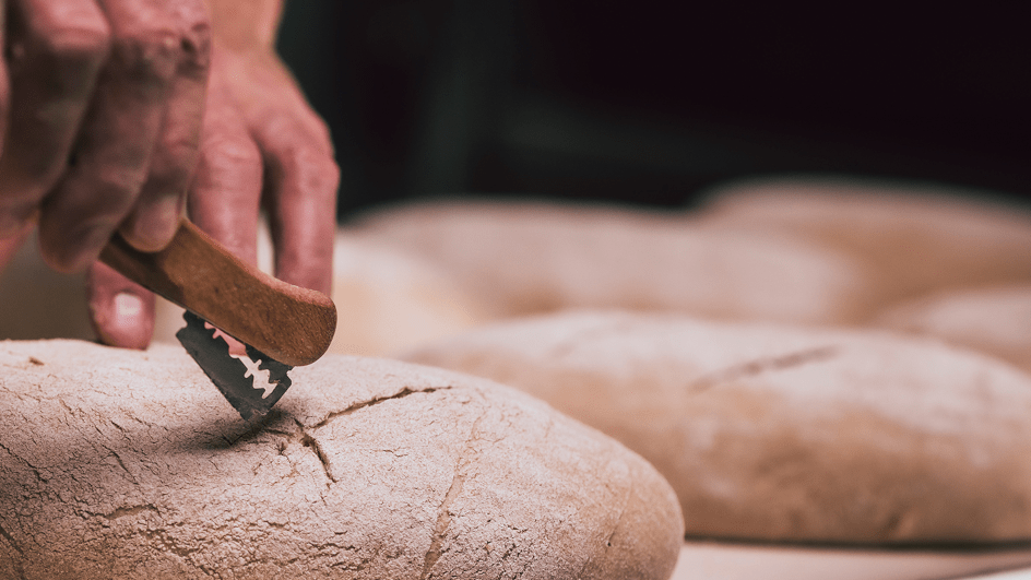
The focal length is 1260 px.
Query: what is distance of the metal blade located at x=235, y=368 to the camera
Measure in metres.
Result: approximately 0.33 metres
